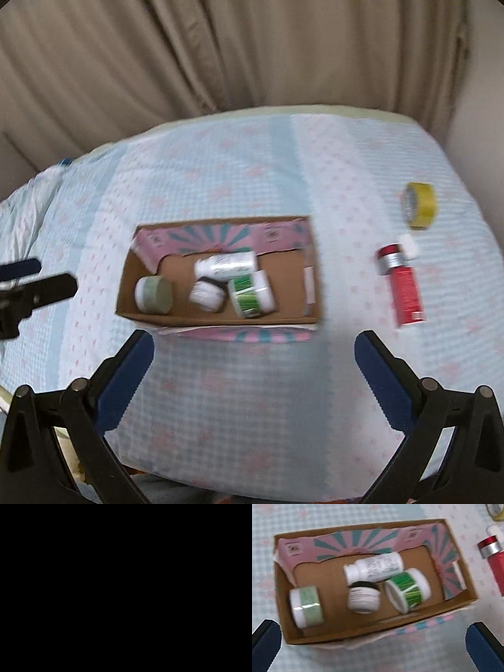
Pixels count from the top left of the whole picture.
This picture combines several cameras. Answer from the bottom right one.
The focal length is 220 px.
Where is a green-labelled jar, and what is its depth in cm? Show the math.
Pixel: (408, 590)
Endpoints: (398, 574), (418, 605)
Size in the image = sqrt((418 - 398)^2 + (605 - 574)^2) = 37 px
Actual size: about 6.6 cm
Distance from the camera = focal length * actual size / size in the image = 220 * 6.6 / 37 = 39.2 cm
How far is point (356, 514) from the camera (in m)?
0.474
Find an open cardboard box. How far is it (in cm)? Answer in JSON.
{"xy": [327, 577], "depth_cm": 40.6}
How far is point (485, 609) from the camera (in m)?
0.432
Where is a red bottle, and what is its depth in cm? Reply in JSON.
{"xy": [501, 569], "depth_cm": 46.0}
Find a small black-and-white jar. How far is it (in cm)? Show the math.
Pixel: (362, 597)
Endpoints: (348, 597), (380, 597)
Size in the image = 380 - 348 = 32 px
Actual size: about 5.4 cm
Distance from the camera = focal length * actual size / size in the image = 220 * 5.4 / 32 = 37.1 cm
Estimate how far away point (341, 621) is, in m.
0.378
